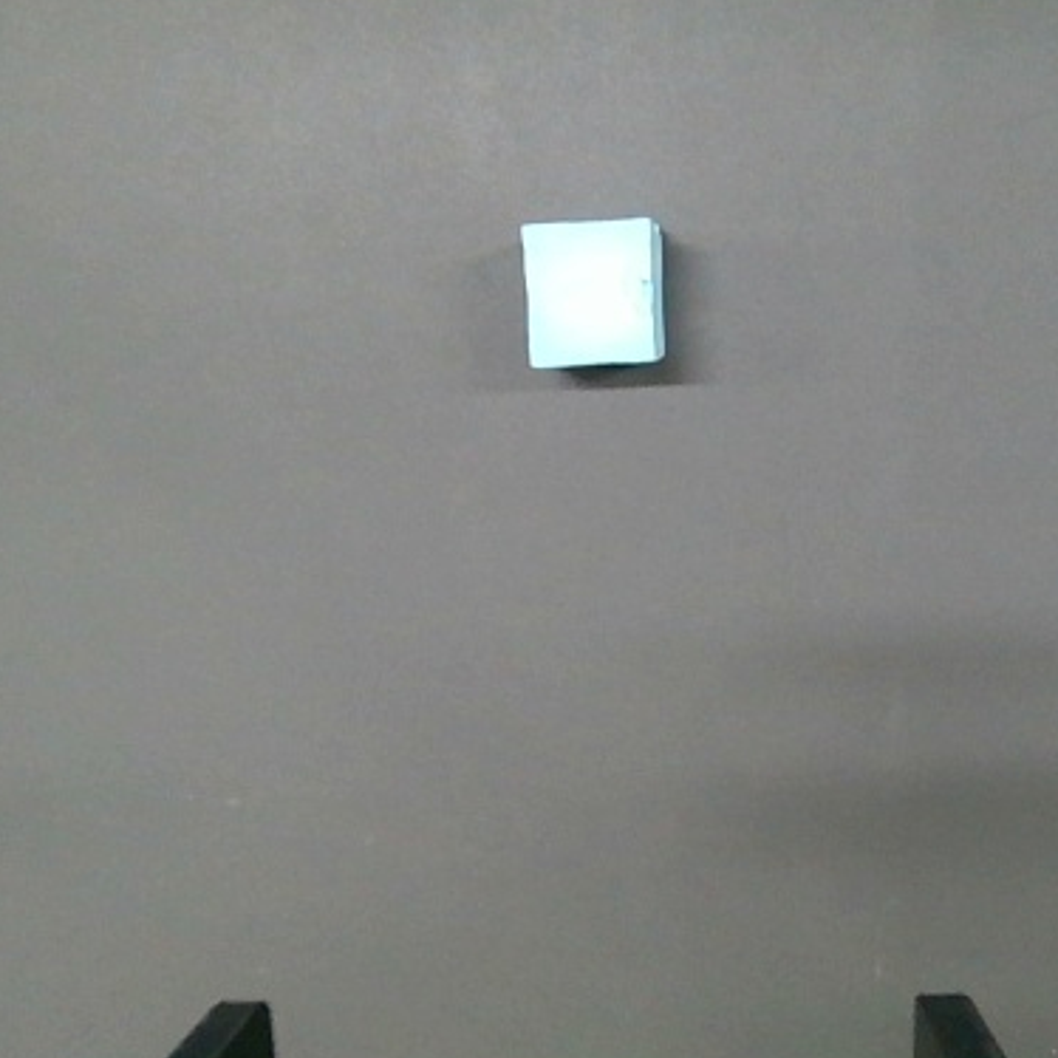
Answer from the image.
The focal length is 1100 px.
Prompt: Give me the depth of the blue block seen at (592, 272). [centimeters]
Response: 47.7 centimeters

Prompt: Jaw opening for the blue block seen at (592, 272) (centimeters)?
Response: 5.9 centimeters

